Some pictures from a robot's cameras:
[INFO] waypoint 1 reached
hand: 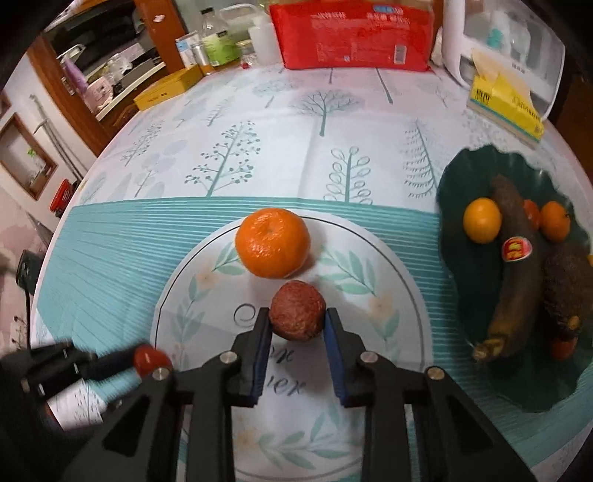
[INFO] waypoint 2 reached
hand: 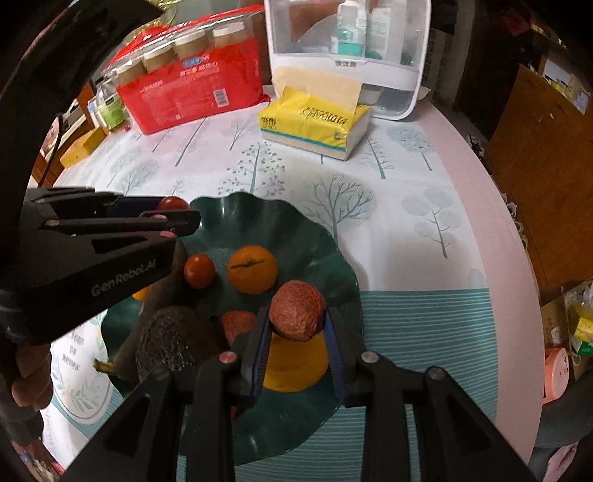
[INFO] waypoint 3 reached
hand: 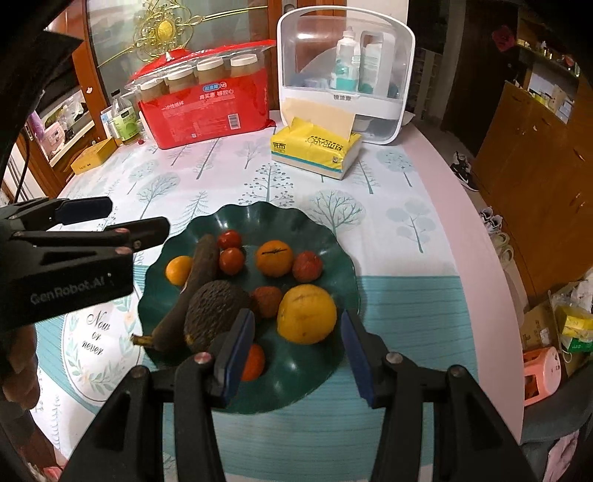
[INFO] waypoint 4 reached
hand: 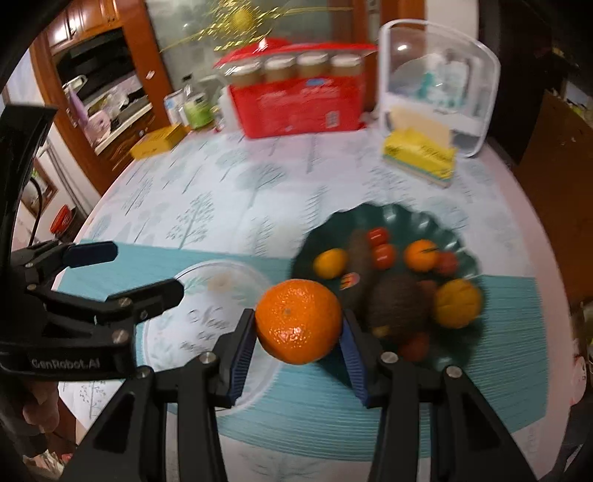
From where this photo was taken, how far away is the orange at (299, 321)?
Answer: 10.1 centimeters
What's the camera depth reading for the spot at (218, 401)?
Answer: 6.3 centimeters
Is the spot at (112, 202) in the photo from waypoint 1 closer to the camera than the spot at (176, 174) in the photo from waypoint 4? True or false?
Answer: true
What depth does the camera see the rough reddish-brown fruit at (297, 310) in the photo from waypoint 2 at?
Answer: 10.3 centimeters
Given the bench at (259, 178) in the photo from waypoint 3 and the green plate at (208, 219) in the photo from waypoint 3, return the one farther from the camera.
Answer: the bench
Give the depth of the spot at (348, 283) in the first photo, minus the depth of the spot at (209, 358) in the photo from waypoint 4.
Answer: 6.7 centimeters
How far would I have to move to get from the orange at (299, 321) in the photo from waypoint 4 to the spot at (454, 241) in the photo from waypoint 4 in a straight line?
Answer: 25.4 centimeters
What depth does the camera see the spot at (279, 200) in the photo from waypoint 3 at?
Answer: 32.0 centimeters
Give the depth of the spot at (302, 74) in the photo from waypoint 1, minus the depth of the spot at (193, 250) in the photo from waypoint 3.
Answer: 4.2 centimeters
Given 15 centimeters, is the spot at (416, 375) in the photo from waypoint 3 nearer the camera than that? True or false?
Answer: true
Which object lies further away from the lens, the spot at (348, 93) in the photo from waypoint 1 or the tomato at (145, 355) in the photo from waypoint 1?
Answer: the spot at (348, 93) in the photo from waypoint 1
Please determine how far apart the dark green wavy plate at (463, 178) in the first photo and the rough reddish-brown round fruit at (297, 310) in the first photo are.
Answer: 16.5 centimeters
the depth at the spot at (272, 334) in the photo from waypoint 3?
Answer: 20.9 centimeters
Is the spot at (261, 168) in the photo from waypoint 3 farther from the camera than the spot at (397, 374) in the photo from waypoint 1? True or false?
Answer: true
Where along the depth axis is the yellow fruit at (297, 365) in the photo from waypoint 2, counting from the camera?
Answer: 11.5 centimeters
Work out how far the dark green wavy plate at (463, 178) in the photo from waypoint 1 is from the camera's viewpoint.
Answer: 14.0 centimeters
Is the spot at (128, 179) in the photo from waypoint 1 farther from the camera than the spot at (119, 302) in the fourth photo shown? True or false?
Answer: true
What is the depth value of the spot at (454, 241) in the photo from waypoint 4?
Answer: 24.3 centimeters
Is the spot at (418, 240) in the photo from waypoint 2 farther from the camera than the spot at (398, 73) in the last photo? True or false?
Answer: false
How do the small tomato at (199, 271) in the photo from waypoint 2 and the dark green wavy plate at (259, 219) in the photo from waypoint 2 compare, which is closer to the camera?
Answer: the small tomato
